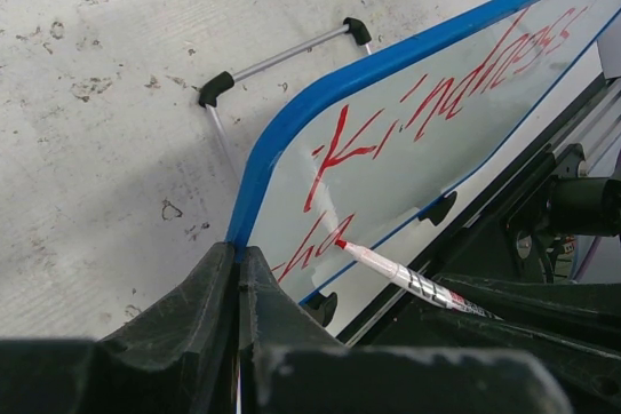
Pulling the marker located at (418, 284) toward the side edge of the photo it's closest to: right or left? Right
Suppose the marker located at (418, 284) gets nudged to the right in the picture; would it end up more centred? No
